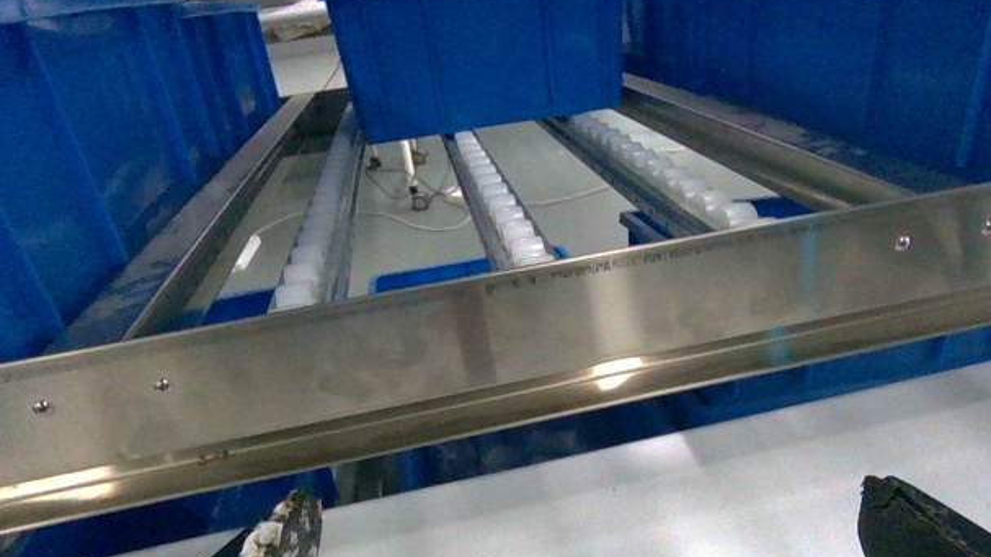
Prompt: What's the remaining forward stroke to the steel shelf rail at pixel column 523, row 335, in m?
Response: roughly 0.233 m

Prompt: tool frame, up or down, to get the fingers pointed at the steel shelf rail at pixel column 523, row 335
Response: down

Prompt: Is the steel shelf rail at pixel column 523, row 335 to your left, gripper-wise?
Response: yes

